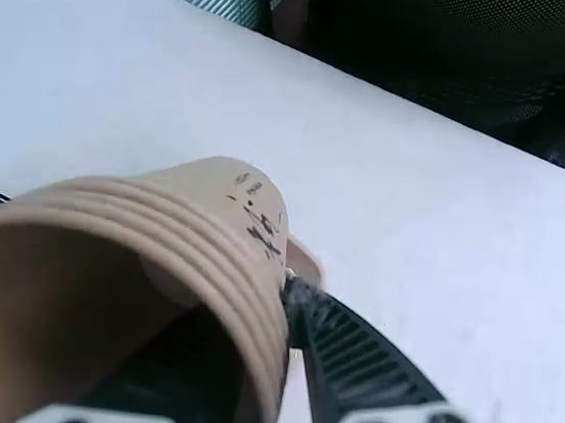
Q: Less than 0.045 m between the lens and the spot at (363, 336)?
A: nope
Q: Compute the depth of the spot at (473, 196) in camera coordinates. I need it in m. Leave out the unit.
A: 0.404
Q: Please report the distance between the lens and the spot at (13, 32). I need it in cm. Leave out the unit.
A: 48.5
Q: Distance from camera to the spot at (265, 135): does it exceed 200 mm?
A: yep
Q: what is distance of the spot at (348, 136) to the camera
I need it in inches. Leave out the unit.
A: 16.9
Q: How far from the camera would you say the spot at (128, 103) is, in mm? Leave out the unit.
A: 445
